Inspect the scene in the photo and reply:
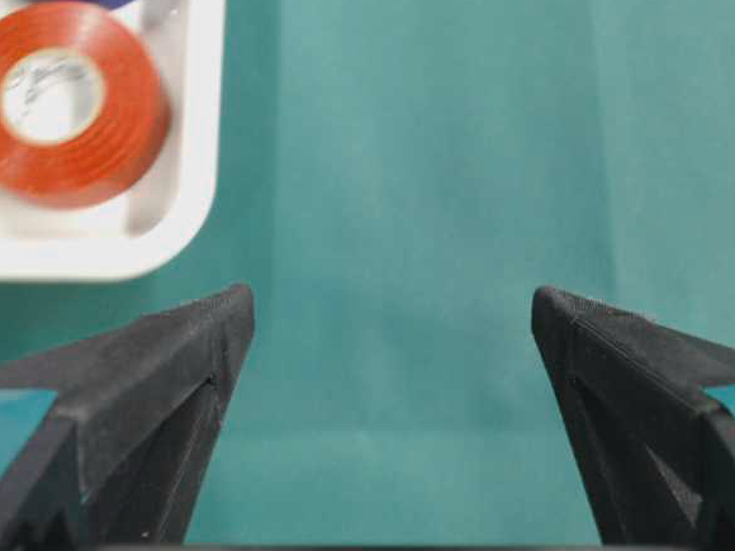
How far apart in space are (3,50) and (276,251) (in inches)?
4.76

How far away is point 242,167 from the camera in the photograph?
29.4 centimetres

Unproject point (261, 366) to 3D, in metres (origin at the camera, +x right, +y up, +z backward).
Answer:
(-0.036, -0.031, -0.277)

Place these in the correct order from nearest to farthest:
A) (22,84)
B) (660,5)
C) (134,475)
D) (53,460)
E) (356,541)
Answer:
(53,460) → (134,475) → (356,541) → (22,84) → (660,5)

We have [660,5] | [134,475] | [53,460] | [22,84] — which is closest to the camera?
[53,460]

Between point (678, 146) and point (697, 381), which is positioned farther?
point (678, 146)

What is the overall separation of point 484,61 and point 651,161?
0.235 ft

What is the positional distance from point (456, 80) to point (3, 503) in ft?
0.821

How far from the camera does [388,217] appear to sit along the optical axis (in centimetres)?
28.9

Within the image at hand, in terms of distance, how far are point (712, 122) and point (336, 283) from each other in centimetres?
15.0

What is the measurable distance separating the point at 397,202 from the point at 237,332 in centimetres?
14.3

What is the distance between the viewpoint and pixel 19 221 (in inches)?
11.45

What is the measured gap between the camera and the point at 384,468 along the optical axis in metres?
0.269

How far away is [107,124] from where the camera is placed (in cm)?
27.9

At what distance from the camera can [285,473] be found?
0.883 feet

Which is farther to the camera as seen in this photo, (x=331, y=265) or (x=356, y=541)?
(x=331, y=265)

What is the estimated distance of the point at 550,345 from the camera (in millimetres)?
155

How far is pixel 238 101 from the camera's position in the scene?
0.300m

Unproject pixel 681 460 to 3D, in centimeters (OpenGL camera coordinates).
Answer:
(3.9, -2.3, -10.0)

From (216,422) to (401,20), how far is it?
0.206 meters

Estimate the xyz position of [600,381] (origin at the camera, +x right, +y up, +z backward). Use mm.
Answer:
(37, -17, -128)

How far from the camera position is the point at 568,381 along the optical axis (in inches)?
5.72

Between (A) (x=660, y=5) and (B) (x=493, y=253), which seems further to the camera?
(A) (x=660, y=5)
